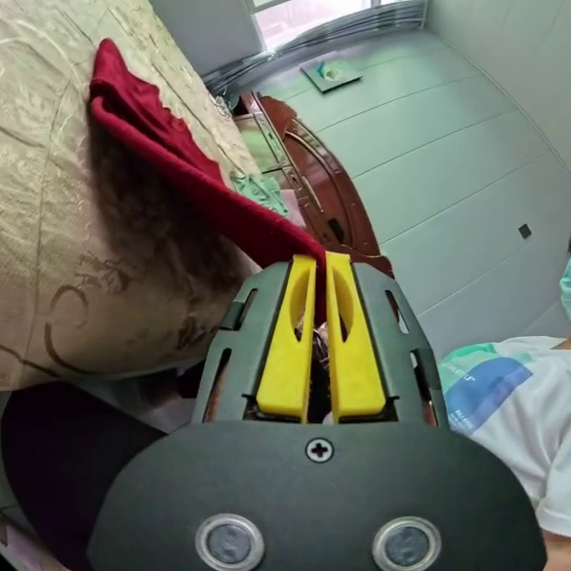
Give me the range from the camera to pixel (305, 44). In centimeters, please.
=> 182.0 cm
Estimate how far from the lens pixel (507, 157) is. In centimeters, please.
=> 138.4 cm
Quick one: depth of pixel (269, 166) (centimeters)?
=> 166.8 cm
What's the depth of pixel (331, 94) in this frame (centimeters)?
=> 189.3 cm
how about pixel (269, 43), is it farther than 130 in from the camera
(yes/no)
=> No
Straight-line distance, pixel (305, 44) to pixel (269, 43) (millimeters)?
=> 398 mm
